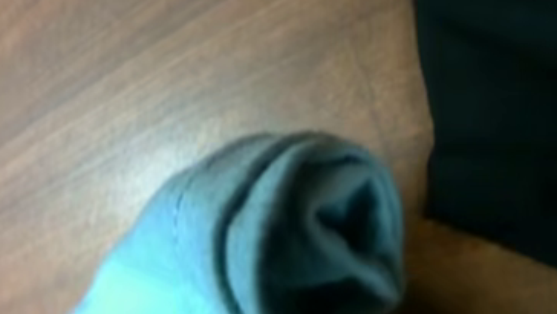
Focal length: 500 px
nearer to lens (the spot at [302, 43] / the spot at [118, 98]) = spot at [302, 43]
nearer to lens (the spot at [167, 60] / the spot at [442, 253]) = spot at [442, 253]
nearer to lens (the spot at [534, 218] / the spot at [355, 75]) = spot at [534, 218]
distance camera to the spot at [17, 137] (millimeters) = 326
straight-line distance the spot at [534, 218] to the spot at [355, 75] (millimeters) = 89
